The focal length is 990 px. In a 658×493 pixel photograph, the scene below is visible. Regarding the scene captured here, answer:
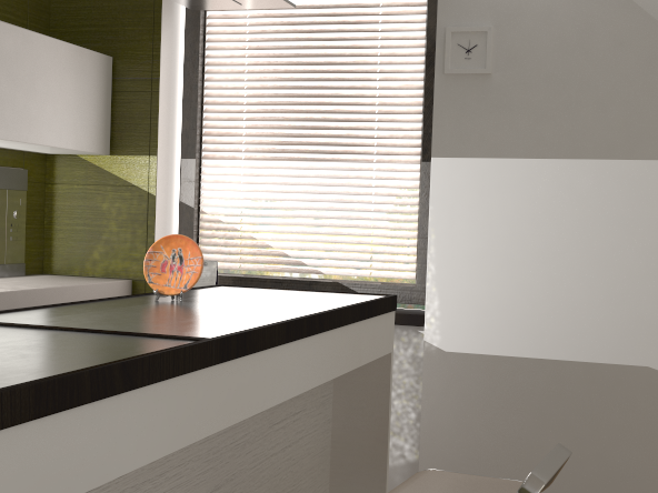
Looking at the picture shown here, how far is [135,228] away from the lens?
4386 mm

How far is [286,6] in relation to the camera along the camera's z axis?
2.82 m

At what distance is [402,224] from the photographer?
421 centimetres

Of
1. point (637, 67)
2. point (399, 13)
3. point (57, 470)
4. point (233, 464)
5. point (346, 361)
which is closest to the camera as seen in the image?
point (57, 470)

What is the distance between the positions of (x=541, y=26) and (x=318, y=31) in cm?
104

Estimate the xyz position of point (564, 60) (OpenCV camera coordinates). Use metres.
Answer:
(0.89, -0.70, 3.69)

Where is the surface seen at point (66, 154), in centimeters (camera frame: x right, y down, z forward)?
(-118, -41, 449)

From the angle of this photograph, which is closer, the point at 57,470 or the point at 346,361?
the point at 57,470

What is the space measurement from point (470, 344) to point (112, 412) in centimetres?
237

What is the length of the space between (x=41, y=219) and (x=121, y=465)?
120 inches

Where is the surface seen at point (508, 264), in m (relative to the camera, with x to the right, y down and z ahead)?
(0.69, 0.07, 3.76)

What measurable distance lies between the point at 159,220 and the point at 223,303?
1637 mm

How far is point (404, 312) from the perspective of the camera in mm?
4006

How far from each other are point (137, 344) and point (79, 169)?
108 inches

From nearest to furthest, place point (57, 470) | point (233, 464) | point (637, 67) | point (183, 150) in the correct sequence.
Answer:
point (57, 470), point (233, 464), point (637, 67), point (183, 150)

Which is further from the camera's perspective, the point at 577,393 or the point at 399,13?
the point at 399,13

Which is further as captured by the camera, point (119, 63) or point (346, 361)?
point (119, 63)

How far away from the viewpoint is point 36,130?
3882mm

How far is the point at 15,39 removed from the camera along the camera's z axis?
374 centimetres

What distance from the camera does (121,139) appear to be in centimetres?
440

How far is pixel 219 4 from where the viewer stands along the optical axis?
2847mm

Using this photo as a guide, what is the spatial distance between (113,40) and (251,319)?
2.38 m

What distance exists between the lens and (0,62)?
3.66 meters
